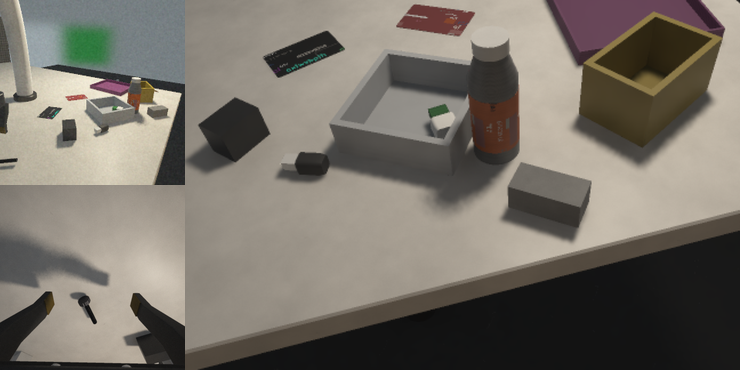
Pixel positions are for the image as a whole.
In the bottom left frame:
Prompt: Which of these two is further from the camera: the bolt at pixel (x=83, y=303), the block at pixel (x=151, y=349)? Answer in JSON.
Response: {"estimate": "block"}

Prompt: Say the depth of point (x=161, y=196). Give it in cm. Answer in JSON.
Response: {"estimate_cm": 10.1}

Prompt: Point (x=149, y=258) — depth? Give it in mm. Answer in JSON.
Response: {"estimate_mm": 129}

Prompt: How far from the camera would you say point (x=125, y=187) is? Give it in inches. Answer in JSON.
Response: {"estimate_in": 3.8}

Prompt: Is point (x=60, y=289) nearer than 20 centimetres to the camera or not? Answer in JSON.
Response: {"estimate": true}

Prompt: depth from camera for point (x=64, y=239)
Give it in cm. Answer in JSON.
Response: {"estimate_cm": 11.4}

